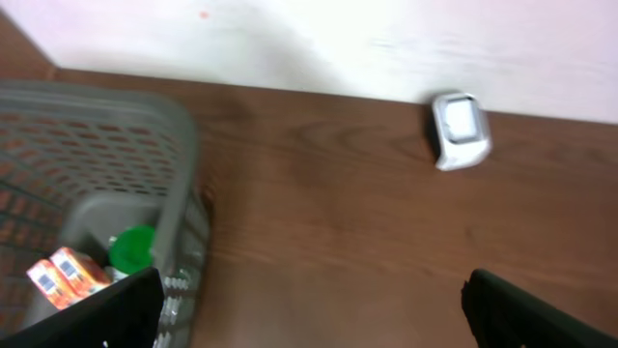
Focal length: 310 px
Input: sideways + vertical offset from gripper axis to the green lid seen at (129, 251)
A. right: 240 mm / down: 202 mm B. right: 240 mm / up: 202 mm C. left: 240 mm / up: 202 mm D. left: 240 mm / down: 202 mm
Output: D
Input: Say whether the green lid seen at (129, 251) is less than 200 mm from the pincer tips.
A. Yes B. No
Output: B
